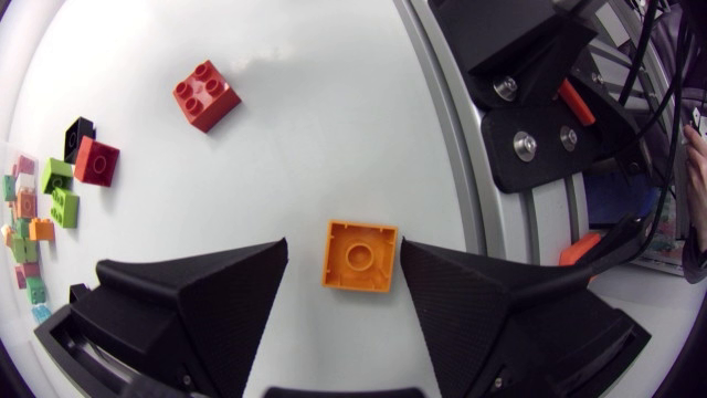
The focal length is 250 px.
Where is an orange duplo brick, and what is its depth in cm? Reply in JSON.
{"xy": [359, 254], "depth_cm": 11.3}
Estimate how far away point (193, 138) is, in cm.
13.8
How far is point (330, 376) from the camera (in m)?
0.121
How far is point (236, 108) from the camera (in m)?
0.141
